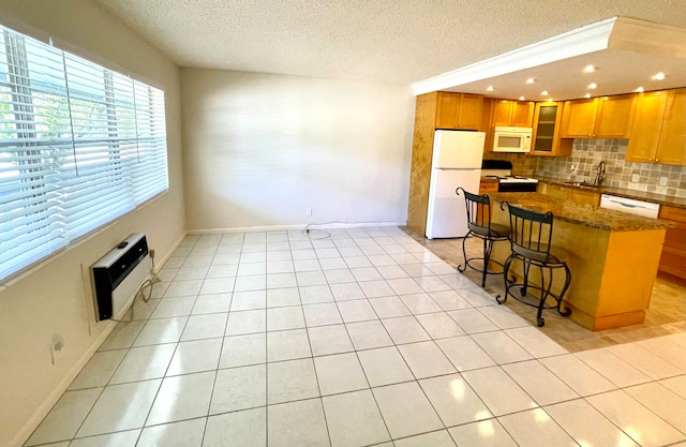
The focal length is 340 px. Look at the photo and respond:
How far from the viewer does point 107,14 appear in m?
2.58

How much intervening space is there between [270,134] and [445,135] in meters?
2.55

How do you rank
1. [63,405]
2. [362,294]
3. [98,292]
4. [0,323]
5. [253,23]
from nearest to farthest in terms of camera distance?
1. [0,323]
2. [63,405]
3. [98,292]
4. [253,23]
5. [362,294]

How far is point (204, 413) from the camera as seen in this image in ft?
6.03

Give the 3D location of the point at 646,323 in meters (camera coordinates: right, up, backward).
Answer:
(2.60, -0.85, -2.92)

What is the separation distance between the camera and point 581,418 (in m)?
1.87

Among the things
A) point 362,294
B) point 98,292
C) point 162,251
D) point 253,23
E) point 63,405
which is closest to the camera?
point 63,405

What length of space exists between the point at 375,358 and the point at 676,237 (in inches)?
152

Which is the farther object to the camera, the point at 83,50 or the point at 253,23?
the point at 253,23

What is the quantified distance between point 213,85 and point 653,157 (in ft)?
19.0

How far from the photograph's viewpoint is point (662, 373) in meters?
2.27

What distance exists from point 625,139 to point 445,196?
102 inches

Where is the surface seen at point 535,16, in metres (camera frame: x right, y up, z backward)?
(1.34, 1.44, -2.37)

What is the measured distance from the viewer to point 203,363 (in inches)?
88.2

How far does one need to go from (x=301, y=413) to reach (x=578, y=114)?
575 centimetres

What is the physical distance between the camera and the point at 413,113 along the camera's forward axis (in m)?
5.55

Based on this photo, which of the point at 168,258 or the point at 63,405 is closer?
the point at 63,405

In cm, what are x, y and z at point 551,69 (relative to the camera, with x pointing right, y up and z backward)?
(201, 149, -329)

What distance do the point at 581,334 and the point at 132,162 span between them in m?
4.03

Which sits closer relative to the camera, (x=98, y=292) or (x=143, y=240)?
(x=98, y=292)

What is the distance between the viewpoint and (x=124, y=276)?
2600 millimetres

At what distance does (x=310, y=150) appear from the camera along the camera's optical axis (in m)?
5.27

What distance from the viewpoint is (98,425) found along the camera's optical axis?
1.74 meters
